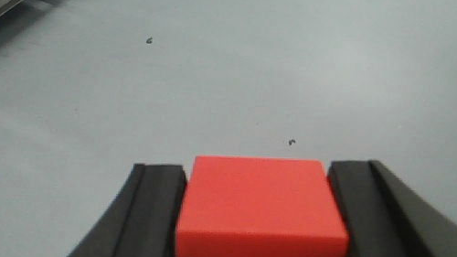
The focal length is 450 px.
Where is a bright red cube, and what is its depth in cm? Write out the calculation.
Pixel: (260, 228)
Edges: (176, 230), (346, 230)
Span in pixels = 346 - 176 = 170 px
Physical span ≈ 3.5 cm
Depth = focal length · physical span / span in pixels = 450 · 3.5 / 170 = 9.3 cm
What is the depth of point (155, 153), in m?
1.352
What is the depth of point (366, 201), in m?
0.104
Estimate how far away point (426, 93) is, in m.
1.516
